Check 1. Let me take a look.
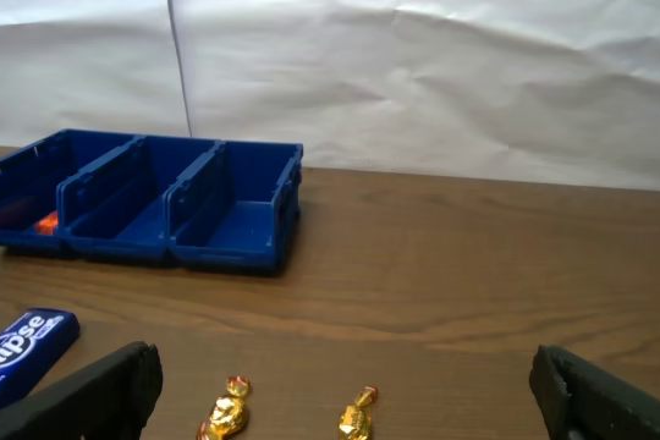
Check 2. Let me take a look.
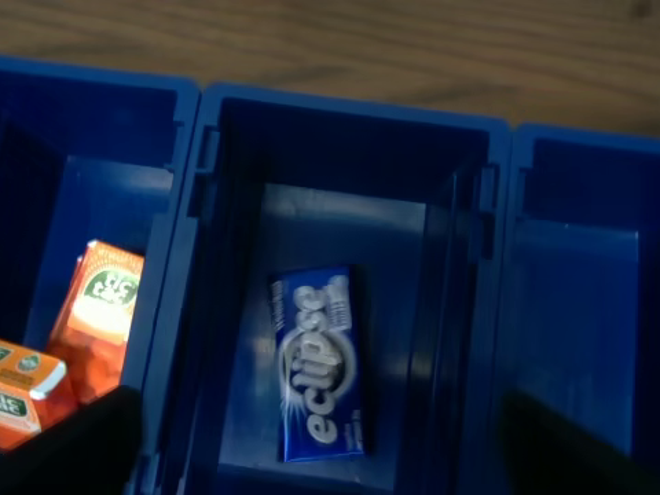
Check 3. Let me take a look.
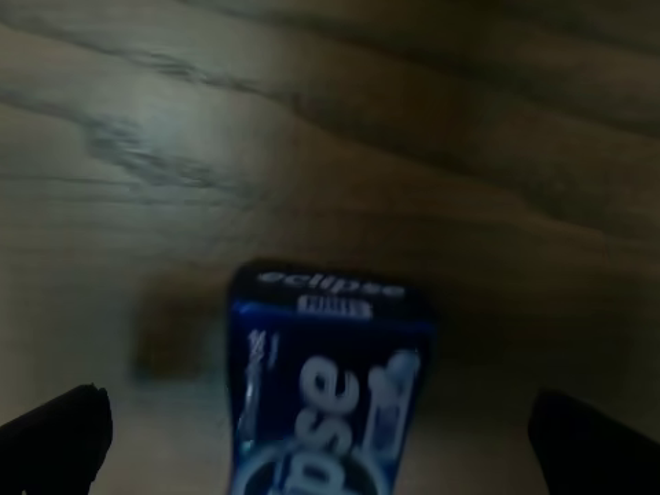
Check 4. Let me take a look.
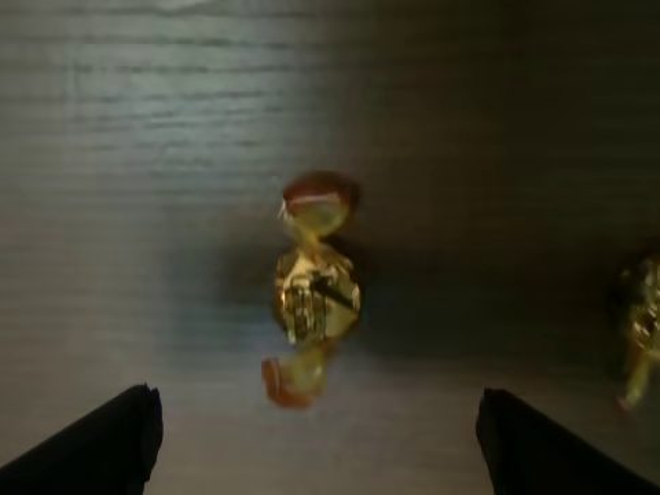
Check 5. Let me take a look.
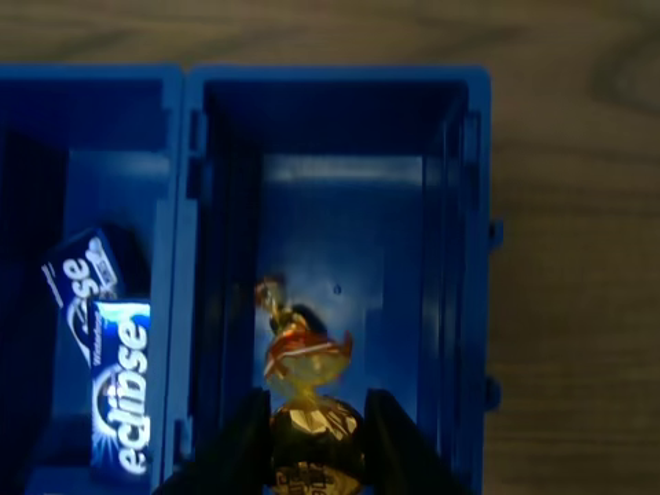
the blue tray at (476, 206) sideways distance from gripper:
4.7 centimetres right
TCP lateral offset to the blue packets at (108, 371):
9.0 centimetres left
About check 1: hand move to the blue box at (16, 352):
22.4 centimetres left, 12.7 centimetres down, 11.5 centimetres forward
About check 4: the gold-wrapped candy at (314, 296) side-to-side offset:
0.3 centimetres left
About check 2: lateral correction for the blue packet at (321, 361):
0.3 centimetres left
